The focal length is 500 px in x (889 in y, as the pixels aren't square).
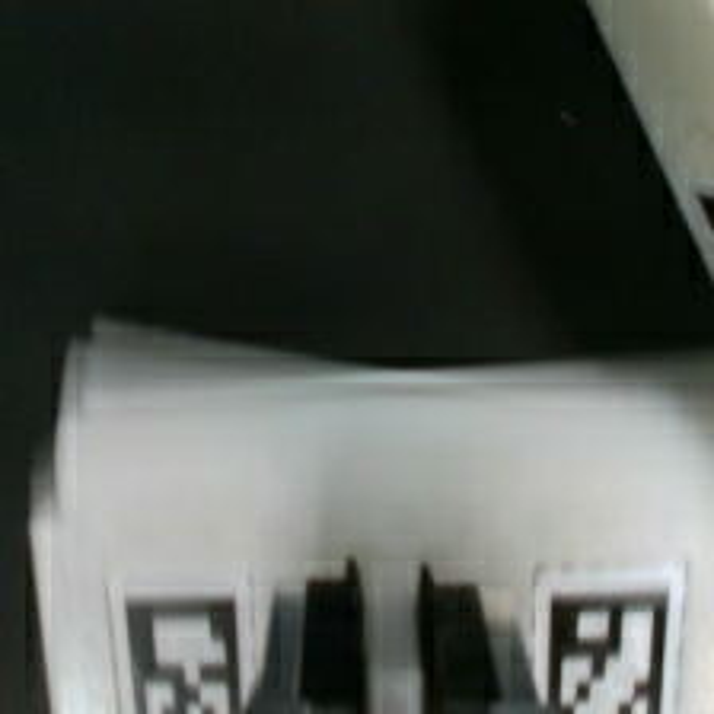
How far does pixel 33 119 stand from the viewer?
9.4 cm

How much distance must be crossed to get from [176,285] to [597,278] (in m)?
0.080

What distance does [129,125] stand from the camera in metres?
0.093

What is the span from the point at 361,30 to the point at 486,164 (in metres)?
0.026

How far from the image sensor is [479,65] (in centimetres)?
8.9

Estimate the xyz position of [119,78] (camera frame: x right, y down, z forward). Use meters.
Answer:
(-0.044, -0.028, 0.092)

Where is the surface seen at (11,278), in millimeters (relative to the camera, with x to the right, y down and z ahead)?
(-69, -8, 99)

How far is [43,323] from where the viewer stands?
10.1 cm

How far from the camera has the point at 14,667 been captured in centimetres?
12.1

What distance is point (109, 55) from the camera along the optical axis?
0.092 meters

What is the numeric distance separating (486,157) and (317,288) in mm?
34

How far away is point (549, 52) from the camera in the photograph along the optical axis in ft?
0.289

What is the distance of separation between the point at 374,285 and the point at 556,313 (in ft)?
0.114

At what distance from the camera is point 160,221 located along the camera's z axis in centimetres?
9.6

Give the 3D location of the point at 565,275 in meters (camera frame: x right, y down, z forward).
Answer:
(0.038, -0.008, 0.094)

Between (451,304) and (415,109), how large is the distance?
2.2 centimetres

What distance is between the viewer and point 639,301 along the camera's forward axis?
96mm
